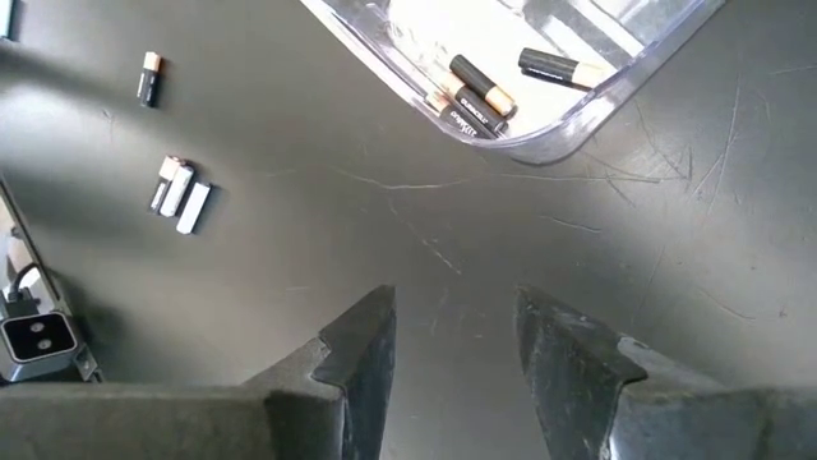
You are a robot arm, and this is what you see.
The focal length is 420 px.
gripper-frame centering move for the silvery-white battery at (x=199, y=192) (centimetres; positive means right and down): (-17.1, 2.6)
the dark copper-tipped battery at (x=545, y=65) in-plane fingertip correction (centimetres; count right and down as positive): (6.2, -6.2)
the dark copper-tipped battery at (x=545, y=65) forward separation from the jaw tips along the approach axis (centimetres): 14.2
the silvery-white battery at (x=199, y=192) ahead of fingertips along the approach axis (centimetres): 20.9
